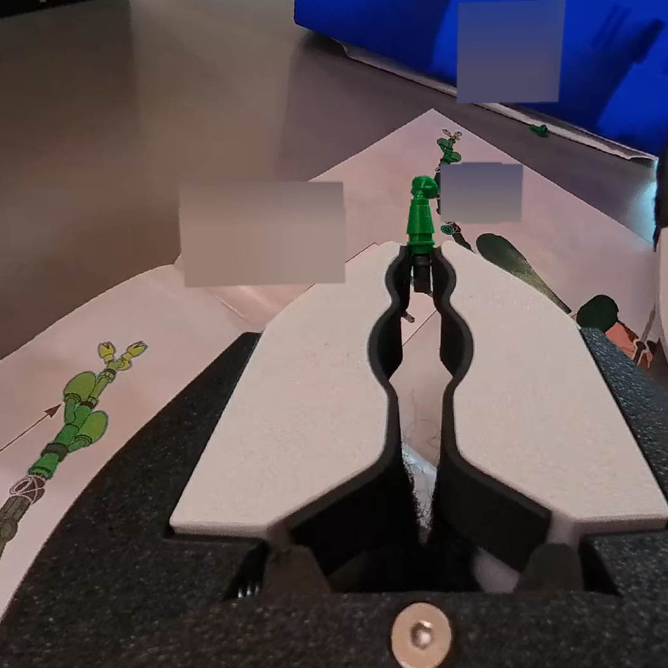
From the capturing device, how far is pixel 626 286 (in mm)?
238

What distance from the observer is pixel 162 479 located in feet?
0.25

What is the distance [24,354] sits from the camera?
0.17 m

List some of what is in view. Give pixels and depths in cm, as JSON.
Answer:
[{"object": "grey table", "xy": [43, 134], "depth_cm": 23.2}]

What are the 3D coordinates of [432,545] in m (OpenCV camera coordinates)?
(0.031, 0.062, 0.157)

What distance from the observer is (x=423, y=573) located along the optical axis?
6.00 inches

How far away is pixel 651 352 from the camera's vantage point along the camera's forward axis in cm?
21.3

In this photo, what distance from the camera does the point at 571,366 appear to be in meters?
0.08

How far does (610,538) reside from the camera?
0.06m

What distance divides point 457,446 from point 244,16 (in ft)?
1.12

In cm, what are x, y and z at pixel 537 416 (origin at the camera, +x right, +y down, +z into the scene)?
(3.2, 1.2, 7.5)

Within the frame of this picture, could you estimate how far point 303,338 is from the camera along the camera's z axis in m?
0.10
